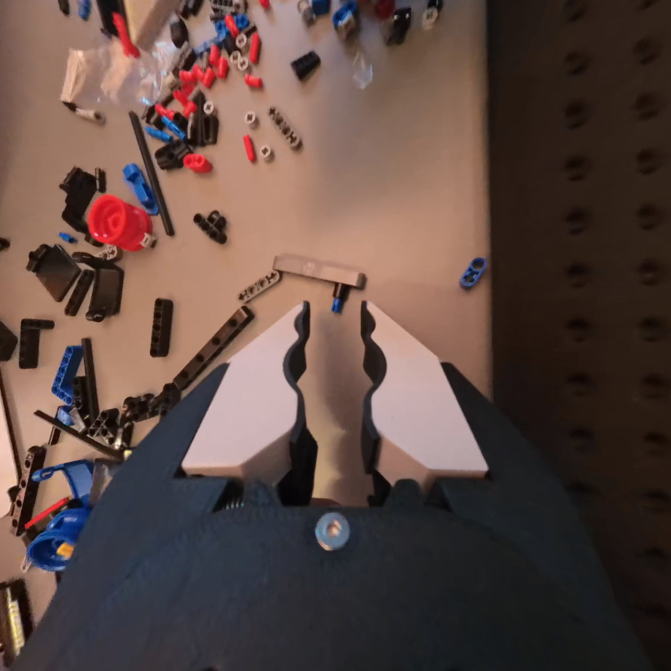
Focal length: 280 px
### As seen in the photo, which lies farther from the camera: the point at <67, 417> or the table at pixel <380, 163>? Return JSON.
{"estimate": "point at <67, 417>"}

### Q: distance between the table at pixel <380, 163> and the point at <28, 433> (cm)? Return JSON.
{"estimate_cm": 32.8}

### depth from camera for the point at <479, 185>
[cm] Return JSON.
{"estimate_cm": 14.3}

